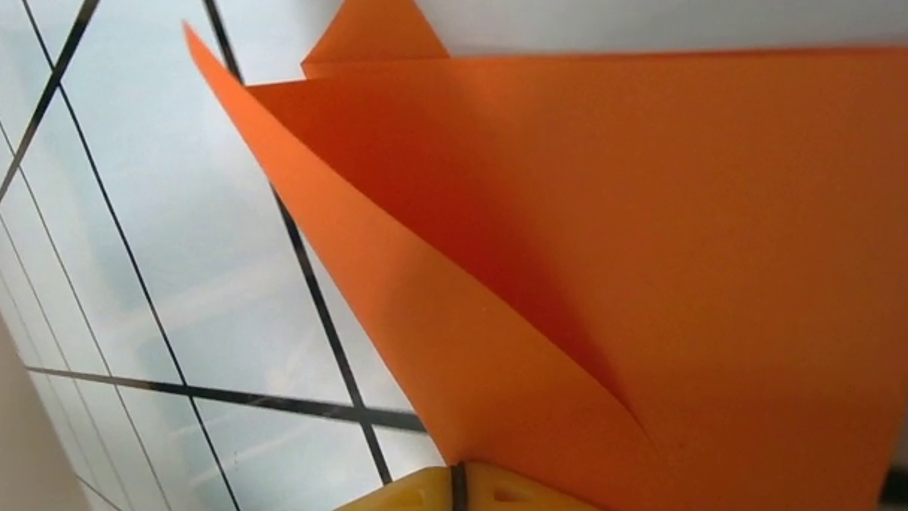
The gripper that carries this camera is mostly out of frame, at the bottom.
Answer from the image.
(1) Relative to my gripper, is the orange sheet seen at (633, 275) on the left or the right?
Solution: Right, as far as I can tell.
